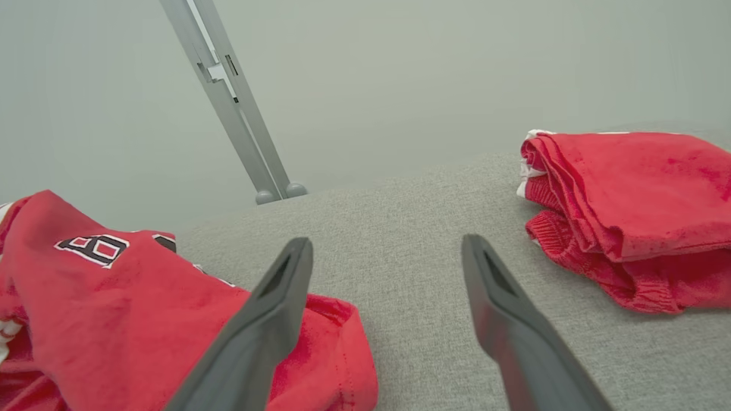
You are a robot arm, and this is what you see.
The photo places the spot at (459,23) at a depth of 0.632 metres.
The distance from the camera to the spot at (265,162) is 0.775 metres.
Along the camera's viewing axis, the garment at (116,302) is 0.224 metres out.
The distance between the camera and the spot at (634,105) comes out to 0.693 metres.
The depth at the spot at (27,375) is 0.231 metres.
